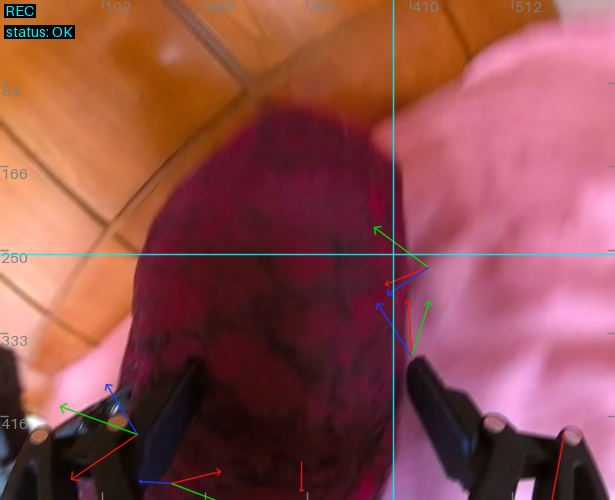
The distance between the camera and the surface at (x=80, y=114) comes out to 399 millimetres.
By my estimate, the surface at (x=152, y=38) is 366 millimetres from the camera.
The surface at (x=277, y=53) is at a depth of 429 millimetres.
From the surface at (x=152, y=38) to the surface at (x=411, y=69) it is 453 millimetres.
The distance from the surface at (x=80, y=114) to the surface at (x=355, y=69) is 497 millimetres.
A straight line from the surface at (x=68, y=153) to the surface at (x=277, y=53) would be 424 millimetres long.
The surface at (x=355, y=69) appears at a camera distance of 462 millimetres.
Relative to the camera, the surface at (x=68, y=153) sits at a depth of 429 millimetres.
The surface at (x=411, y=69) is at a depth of 470 millimetres.
